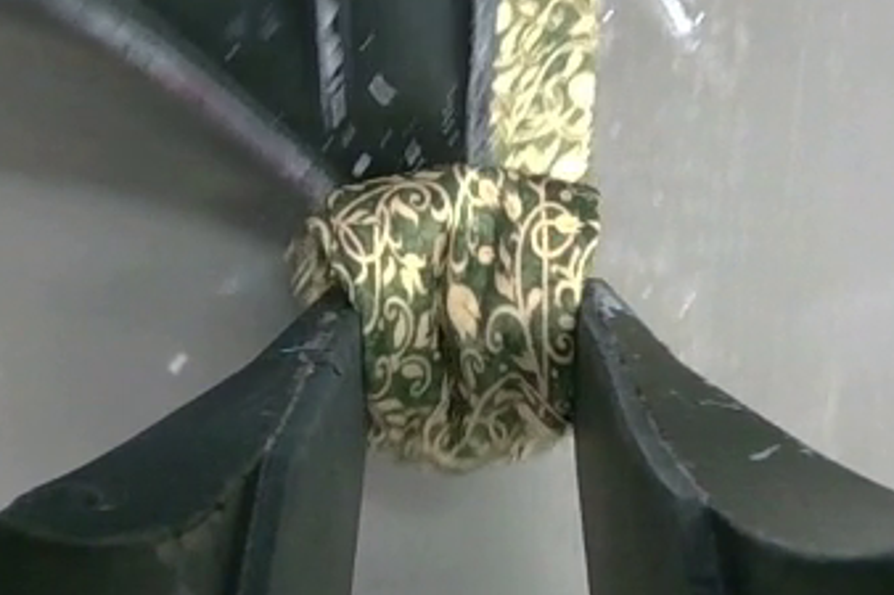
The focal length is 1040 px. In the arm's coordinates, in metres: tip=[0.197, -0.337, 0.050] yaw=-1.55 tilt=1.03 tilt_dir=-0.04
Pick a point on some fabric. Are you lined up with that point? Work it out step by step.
Fabric: pixel (461, 263)
Where the gripper would land if lowered vertically: (467, 306)
Error right in the image ≈ -0.002 m
Error up in the image ≈ 0.005 m
Image right, in the arm's axes = (cos(yaw), sin(yaw)) = (cos(-1.55), sin(-1.55)) = (0.021, -1.000)
Image up, in the arm's axes = (-sin(yaw), cos(yaw)) = (1.000, 0.021)
Move = error right · image right + error up · image up = -0.002 · (0.021, -1.000) + 0.005 · (1.000, 0.021) = (0.005, 0.002) m
Target = tip + move = (0.197, -0.337) + (0.005, 0.002) = (0.202, -0.335) m
Distance to move = √(0.005² + 0.002²) = 0.005 m
Lined up (within 0.02 m)? 0.005 < 0.02, so yes
